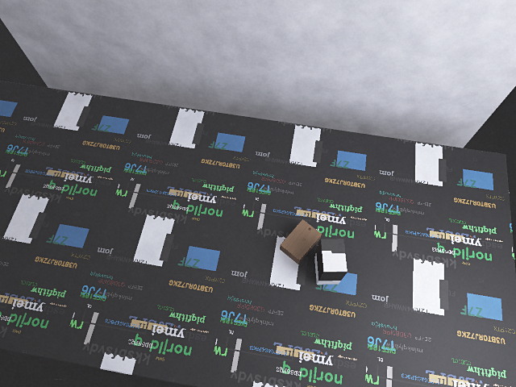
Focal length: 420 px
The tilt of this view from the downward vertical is 25°.
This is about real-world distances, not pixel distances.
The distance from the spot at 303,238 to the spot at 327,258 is 10 centimeters.
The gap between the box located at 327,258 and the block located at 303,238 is 1 centimeter.
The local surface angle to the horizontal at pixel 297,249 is 0°.
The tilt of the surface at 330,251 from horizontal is 0°.
